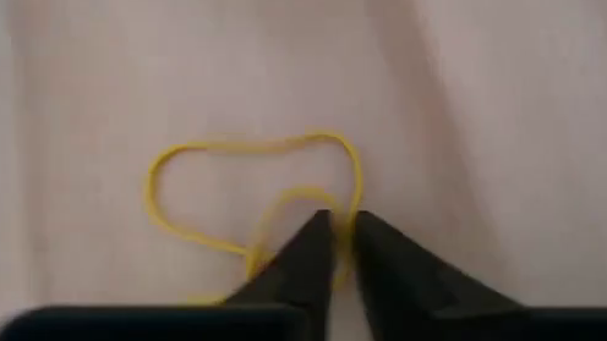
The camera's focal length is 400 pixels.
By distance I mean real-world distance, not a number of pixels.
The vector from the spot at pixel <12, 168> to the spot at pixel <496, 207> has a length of 15.3cm.
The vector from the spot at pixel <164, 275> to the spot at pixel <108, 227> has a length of 2.4cm.
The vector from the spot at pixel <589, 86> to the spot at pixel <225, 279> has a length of 11.5cm.
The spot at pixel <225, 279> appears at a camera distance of 11.4cm.
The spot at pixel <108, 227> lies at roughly 12.4cm from the camera.
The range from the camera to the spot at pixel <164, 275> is 11.8cm.
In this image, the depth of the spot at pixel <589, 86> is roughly 10.7cm.
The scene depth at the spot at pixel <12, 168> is 13.4cm.
